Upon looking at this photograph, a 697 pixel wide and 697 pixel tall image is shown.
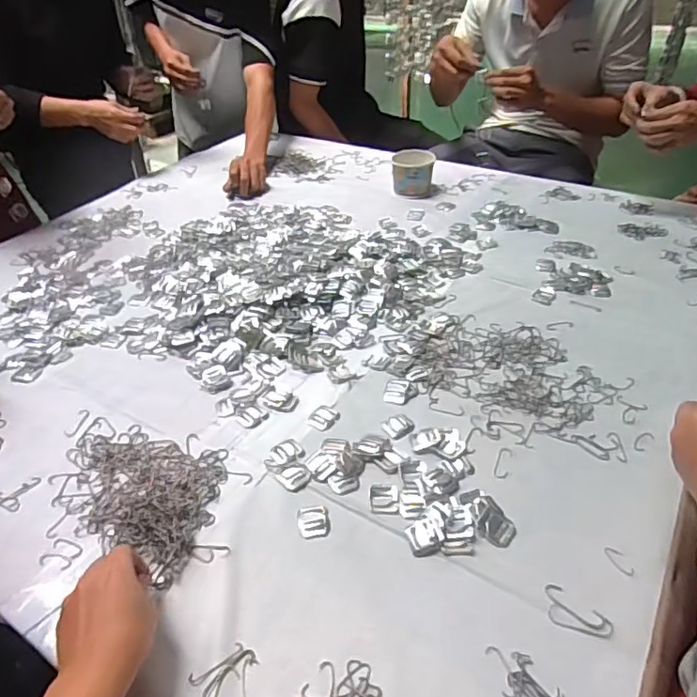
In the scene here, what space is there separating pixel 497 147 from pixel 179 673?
4.587ft

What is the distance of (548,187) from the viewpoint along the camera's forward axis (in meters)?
1.213

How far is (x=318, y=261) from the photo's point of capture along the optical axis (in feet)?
3.009

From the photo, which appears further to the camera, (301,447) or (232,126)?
(232,126)

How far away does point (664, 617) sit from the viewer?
1.579ft

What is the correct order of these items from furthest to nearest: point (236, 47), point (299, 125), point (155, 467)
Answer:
point (299, 125), point (236, 47), point (155, 467)

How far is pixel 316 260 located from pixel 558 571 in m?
0.589

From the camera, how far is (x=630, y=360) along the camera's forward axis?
29.85 inches

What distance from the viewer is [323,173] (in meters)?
1.359

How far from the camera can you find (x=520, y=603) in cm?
49.8

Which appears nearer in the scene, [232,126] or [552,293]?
[552,293]

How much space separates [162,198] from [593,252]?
3.026ft

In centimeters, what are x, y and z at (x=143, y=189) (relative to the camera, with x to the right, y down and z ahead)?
(-49.2, -38.1, 134.7)

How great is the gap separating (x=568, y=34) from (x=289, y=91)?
2.419ft

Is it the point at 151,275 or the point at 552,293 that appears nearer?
the point at 552,293

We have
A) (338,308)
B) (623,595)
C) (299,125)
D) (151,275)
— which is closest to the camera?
(623,595)

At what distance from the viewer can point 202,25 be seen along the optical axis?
1.544 m

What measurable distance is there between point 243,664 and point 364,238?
27.83 inches

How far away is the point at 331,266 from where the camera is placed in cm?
90.9

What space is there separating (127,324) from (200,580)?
1.573 ft

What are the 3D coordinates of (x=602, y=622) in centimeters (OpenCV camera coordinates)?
(21.5, 23.2, 47.6)

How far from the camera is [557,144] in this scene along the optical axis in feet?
4.722

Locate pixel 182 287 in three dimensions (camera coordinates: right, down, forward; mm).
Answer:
(-273, -100, 927)
